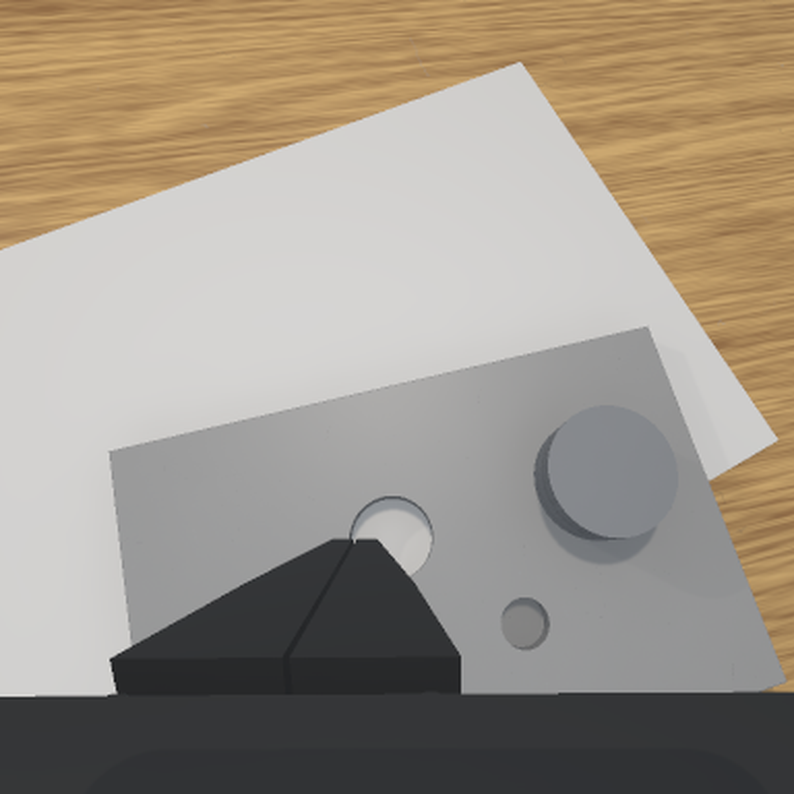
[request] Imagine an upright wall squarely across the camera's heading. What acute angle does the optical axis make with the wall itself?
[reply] 16 degrees.
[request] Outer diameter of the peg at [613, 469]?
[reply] 46 millimeters.
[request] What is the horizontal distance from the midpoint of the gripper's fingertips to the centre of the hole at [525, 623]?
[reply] 56 millimeters.
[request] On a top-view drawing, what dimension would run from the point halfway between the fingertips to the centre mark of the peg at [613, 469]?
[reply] 88 millimeters.
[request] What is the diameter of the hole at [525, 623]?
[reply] 17 millimeters.
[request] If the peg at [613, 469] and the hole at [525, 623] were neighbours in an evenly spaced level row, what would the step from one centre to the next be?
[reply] 58 millimeters.
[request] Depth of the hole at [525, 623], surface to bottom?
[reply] 8 millimeters.
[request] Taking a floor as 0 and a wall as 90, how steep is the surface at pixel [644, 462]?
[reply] 0 degrees.
